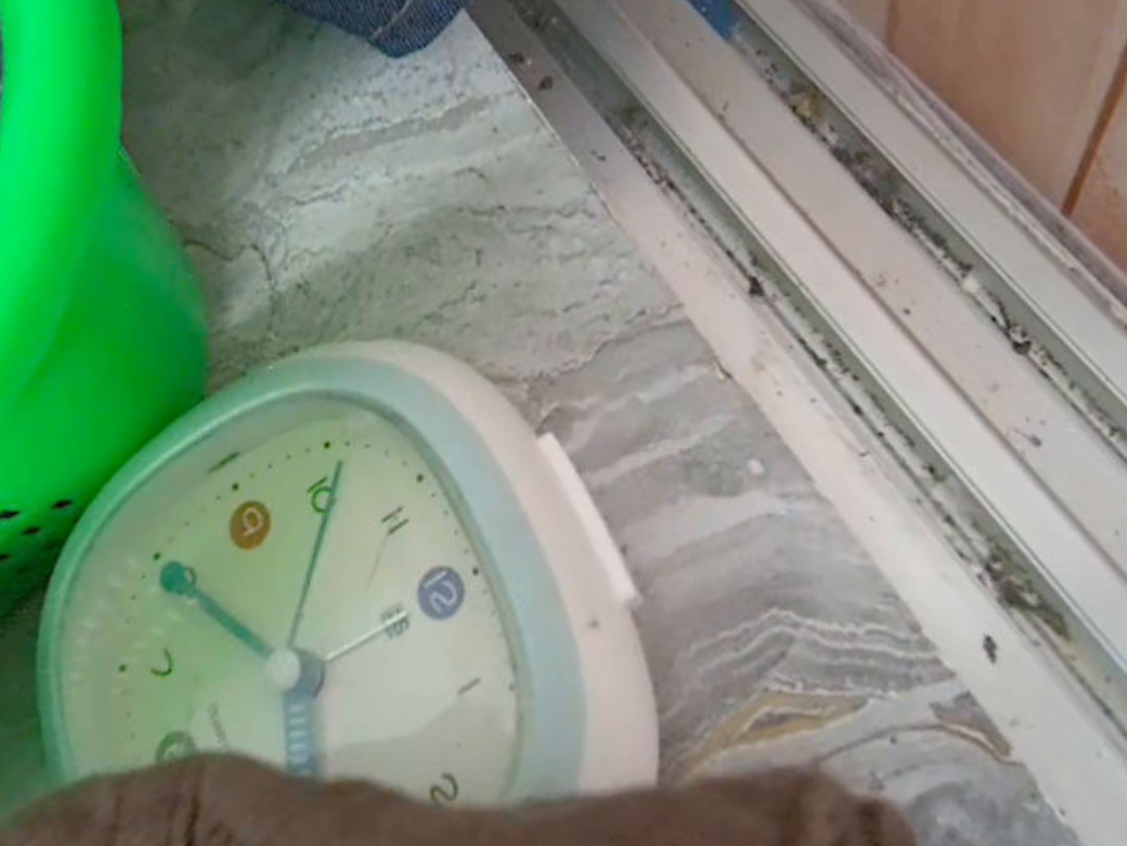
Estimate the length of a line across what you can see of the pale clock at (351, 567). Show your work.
Real size: about 9.6 cm
Edges: (65, 552), (629, 582)
Apparent size = sqrt((629 - 65)^2 + (582 - 552)^2) = 565 px
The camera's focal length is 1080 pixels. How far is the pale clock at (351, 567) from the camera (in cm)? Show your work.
Depth = focal length * real size / apparent size = 1080 * 9.6 / 565 = 18.4 cm
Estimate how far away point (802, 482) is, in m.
0.186
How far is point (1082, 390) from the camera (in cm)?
22.3
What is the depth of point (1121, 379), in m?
0.218
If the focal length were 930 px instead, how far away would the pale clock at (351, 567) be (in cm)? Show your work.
Depth = focal length * real size / apparent size = 930 * 9.6 / 565 = 15.8 cm
